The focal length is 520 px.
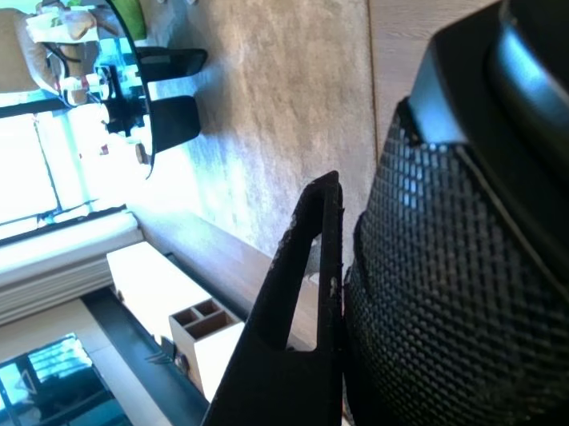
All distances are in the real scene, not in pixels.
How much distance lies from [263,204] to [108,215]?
7.567 feet

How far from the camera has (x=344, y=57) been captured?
1.811 metres

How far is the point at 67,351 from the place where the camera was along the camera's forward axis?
3.567 m

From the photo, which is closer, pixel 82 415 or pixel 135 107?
pixel 135 107

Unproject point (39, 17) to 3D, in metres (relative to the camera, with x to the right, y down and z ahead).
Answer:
(-1.088, -0.878, 2.452)

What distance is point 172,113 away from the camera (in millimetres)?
2751

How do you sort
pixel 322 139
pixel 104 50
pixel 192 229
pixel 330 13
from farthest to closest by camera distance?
pixel 192 229 > pixel 104 50 > pixel 322 139 > pixel 330 13

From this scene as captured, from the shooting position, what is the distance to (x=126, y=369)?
3.516 m

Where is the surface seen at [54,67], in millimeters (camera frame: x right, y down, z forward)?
(-1181, -759, 2833)

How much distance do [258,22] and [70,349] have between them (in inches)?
100.14

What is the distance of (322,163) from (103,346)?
2.448 m

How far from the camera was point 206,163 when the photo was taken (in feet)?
9.841

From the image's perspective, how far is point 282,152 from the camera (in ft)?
7.582

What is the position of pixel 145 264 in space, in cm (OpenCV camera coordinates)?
(-101.6, 38.3, 396.8)

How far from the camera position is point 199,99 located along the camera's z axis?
284.6 centimetres

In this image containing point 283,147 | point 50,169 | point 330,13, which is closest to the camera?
point 330,13

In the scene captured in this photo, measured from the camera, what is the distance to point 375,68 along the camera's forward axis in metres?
1.697

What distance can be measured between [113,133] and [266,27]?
920mm

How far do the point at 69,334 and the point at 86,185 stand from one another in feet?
3.949

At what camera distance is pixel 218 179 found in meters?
2.936

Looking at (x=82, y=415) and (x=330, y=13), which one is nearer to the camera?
(x=330, y=13)

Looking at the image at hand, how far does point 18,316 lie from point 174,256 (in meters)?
1.187
